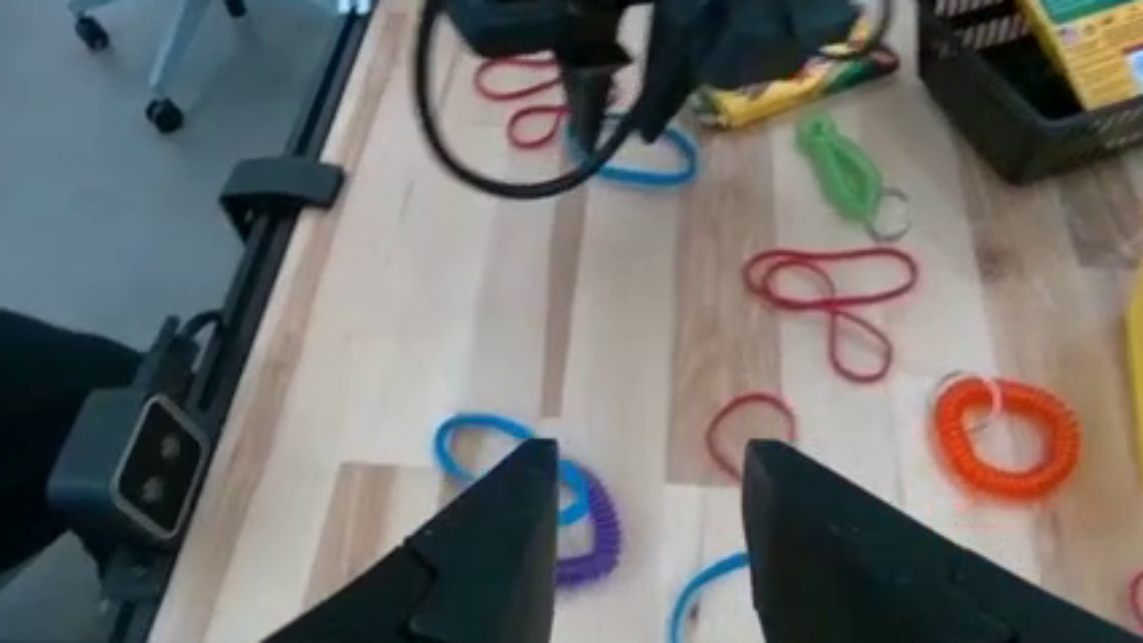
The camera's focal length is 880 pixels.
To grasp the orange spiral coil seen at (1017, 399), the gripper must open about 5.3 cm.
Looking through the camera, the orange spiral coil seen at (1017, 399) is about 34.5 cm away.
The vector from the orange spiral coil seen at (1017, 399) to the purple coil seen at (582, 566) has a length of 18.5 cm.
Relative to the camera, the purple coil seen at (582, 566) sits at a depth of 32.0 cm.
